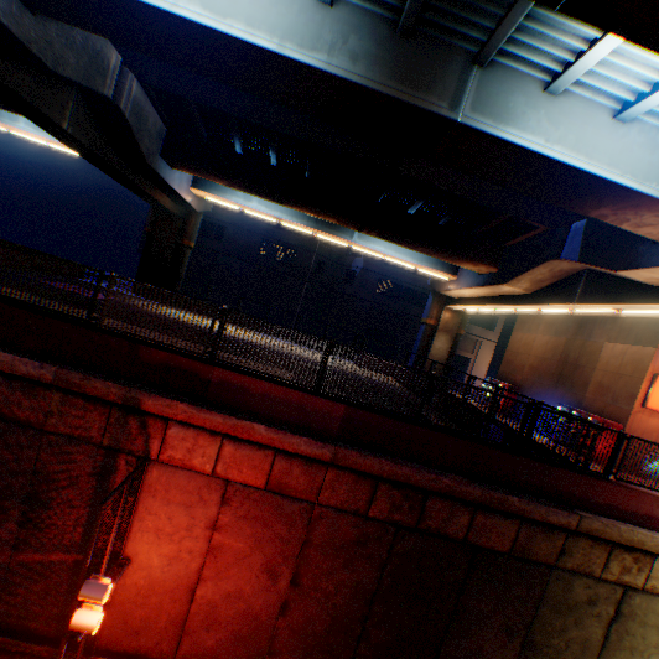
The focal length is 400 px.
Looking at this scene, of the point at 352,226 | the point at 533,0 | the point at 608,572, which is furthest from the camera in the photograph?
the point at 352,226

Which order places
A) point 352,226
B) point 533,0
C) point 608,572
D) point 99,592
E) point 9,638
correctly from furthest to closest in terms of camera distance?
point 352,226 > point 608,572 > point 9,638 > point 99,592 > point 533,0

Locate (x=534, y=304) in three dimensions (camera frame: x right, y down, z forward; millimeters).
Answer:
(9818, -1164, 19211)

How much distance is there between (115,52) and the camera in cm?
1380

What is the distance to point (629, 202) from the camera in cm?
1014

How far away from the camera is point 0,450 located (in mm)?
8174

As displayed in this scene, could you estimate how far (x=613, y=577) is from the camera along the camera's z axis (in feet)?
31.0

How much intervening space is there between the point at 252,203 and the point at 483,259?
46.2 feet

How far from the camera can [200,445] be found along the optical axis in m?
8.48

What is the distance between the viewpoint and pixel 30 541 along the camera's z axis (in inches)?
328

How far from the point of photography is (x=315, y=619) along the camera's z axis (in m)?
8.94

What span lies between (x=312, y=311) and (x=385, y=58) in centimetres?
3471

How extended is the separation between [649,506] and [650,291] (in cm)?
700

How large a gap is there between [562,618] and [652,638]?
98.7 inches

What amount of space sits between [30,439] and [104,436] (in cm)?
153

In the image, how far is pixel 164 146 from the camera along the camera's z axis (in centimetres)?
1923

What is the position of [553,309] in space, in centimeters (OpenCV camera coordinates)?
(1029, -89, 1845)

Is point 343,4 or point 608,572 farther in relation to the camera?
point 608,572

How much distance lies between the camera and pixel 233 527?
8665mm

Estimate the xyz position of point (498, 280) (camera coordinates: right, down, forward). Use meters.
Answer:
(8.57, -2.43, 20.38)

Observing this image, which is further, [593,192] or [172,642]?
[593,192]

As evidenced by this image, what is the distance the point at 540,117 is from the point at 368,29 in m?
4.26

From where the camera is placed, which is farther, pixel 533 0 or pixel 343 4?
pixel 343 4
